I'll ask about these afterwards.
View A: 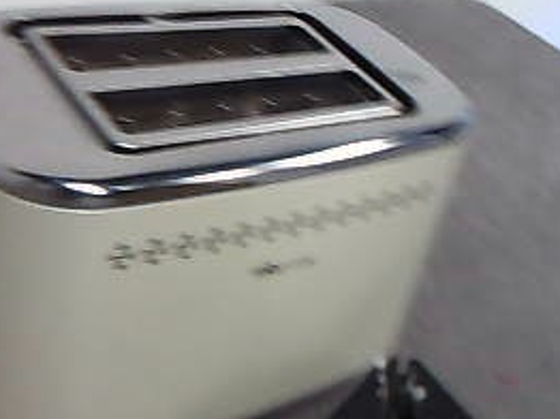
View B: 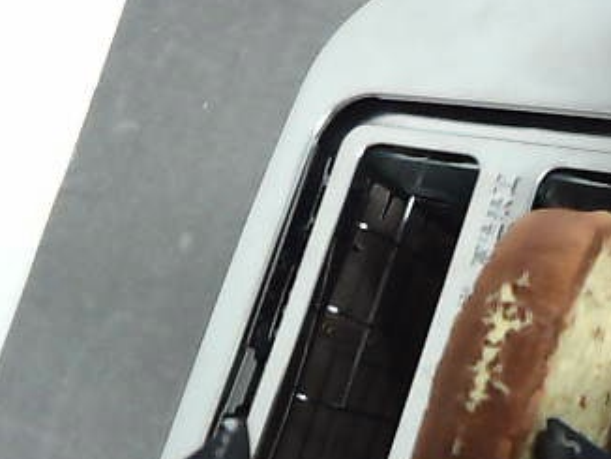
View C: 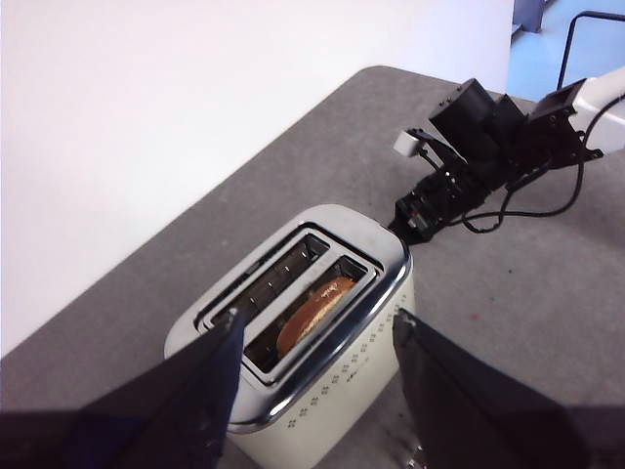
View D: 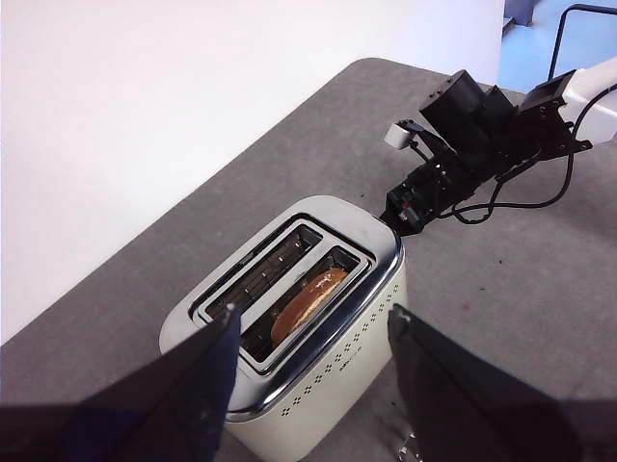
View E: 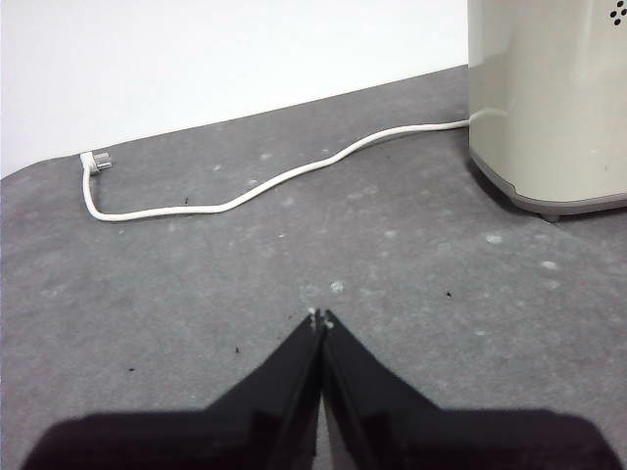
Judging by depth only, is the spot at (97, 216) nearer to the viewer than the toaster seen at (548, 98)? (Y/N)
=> N
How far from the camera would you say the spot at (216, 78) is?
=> 27.9 inches.
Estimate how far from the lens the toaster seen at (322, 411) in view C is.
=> 16.5 inches, roughly.
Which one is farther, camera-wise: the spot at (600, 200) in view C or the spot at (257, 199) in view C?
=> The spot at (257, 199) in view C is further away.
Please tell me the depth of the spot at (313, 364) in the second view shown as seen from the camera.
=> 9.2 inches, roughly.
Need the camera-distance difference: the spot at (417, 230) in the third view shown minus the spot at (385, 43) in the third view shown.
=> Looks like -17.6 inches.
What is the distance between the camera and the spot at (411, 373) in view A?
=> Close to 5.2 inches.
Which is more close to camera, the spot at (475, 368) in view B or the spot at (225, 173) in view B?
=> The spot at (475, 368) in view B is nearer the lens.
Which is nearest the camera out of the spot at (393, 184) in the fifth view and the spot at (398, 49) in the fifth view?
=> The nearer one is the spot at (393, 184) in the fifth view.
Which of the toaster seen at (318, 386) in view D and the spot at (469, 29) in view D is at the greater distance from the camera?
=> I think the spot at (469, 29) in view D.
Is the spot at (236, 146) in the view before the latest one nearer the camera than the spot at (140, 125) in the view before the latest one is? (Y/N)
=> N
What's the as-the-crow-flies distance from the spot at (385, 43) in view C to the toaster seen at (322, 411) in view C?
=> I'd say 36.0 inches.
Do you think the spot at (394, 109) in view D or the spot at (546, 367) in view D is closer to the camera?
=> It looks like the spot at (546, 367) in view D is nearer.
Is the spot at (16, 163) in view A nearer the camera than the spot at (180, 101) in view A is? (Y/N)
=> Y
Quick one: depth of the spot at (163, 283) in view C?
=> That's 28.4 inches.
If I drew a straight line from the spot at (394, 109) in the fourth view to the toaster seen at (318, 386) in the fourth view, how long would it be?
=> Just about 25.1 inches.
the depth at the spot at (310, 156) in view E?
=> 21.4 inches or so.
